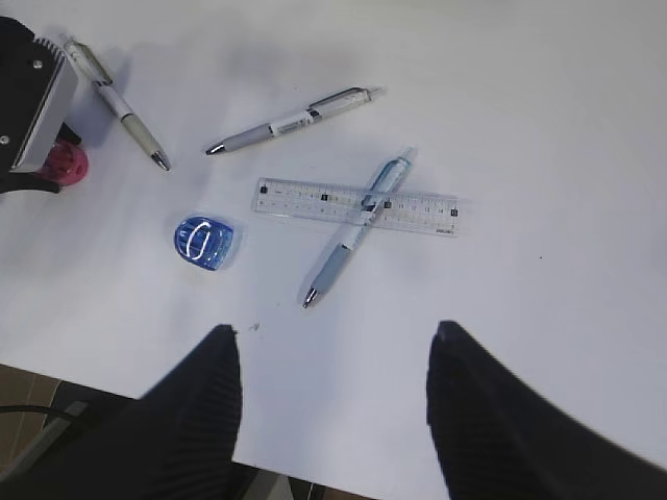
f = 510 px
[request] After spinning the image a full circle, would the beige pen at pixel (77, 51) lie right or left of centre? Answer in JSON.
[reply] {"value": "left"}
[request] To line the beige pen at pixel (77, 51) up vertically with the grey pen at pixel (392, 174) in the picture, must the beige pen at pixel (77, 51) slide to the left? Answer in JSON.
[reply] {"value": "no"}
